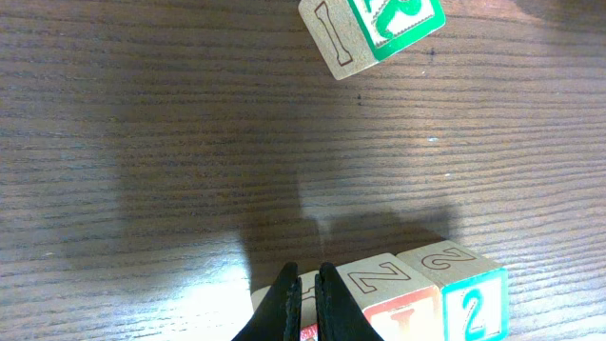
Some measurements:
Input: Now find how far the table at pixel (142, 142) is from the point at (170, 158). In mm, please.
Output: That's roughly 10 millimeters.
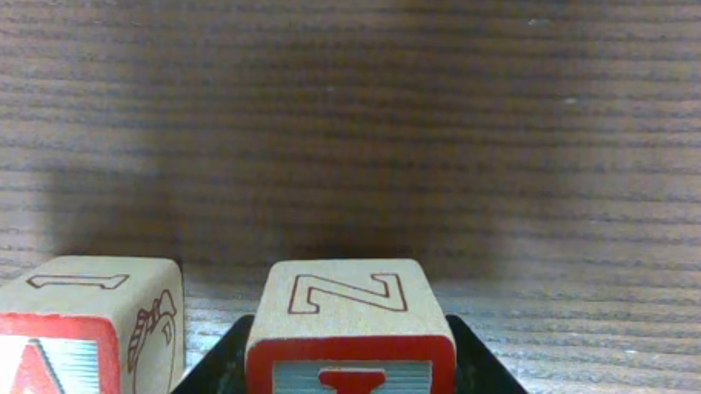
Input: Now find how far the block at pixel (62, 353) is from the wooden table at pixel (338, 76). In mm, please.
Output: That's roughly 72 millimeters.
